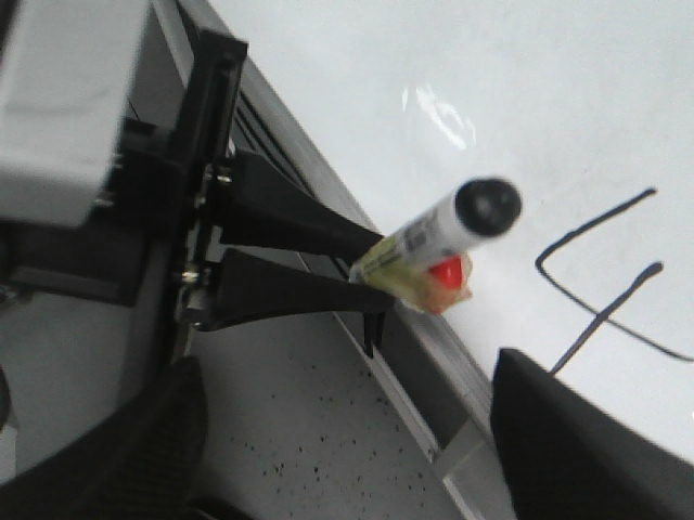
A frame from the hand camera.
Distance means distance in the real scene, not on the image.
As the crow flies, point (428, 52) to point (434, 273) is 17.7 cm.
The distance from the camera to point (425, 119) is 29.7 cm.
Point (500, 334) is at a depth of 26.8 cm.
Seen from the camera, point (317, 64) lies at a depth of 34.8 cm.
